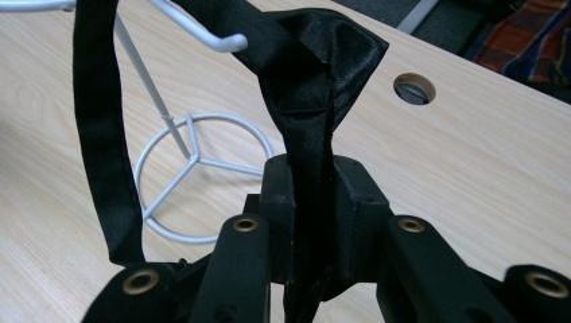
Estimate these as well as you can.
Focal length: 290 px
depth check: point <445, 53> beyond point <94, 252>? Answer: yes
How far does point <53, 101> sit from the strap at <313, 121>, in cm? Answer: 36.1
Find the depth of the strap at <313, 121>. Use cm. Answer: 8.8
I need to know: is point <439, 207> nearer the camera than point <151, 65> is? Answer: yes
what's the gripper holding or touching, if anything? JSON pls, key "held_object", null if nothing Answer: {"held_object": "black fabric"}
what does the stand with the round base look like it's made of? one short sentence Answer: It looks like it's made of white-coated metal wire.
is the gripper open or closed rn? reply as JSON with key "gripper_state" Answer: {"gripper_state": "closed"}
